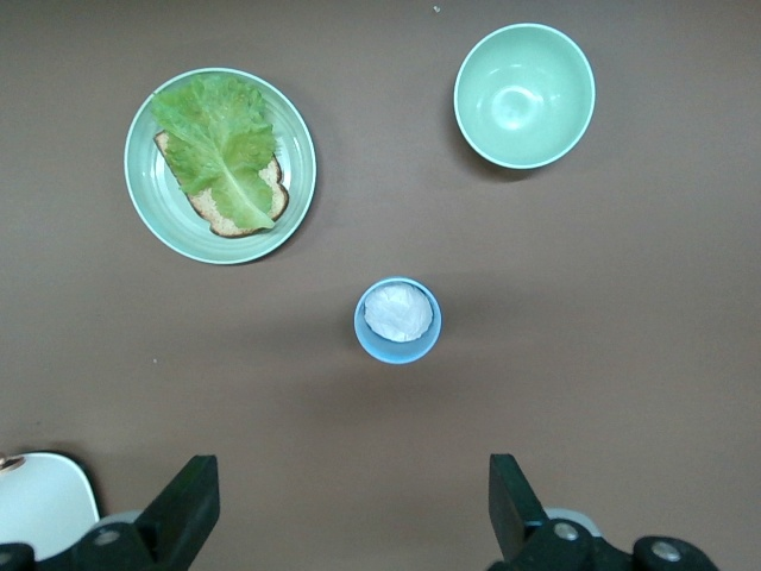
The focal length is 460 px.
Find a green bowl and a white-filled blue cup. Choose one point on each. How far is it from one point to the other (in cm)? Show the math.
Green bowl: at (524, 83), depth ≈ 47.4 cm
White-filled blue cup: at (389, 351), depth ≈ 44.9 cm
Difference in the image plane ≈ 30.7 cm
Depth difference = 47.4 - 44.9 = 2.5 cm
Total distance = √(difference in the image plane² + depth difference²) = √(30.7² + 2.5²) = 30.8 cm
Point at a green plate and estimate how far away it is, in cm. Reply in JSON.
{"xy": [159, 201], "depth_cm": 49.2}
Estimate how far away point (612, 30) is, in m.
0.482
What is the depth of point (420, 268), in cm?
51.4
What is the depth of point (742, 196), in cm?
50.2
